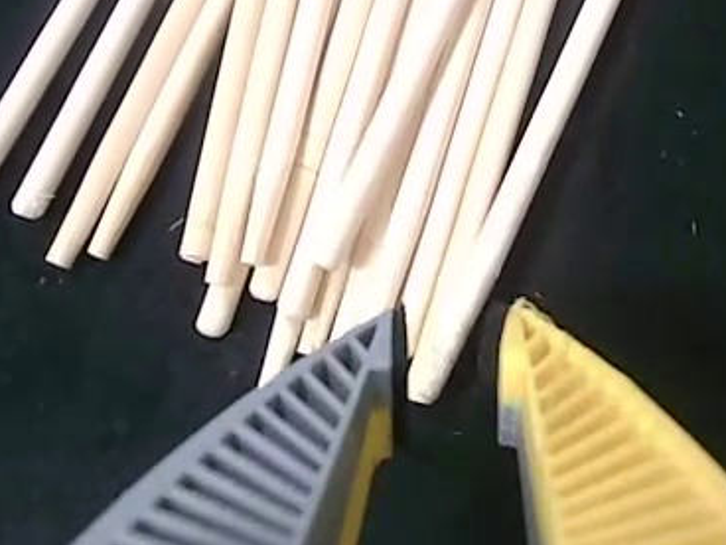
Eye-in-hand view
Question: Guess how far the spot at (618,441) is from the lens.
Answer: The depth is 4.0 in.

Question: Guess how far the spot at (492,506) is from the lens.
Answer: The depth is 5.6 in.

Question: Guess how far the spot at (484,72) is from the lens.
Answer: The depth is 5.8 in.

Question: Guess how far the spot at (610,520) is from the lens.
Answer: The depth is 3.6 in.

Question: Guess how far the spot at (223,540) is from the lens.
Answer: The depth is 3.6 in.

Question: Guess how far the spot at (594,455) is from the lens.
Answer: The depth is 4.0 in.

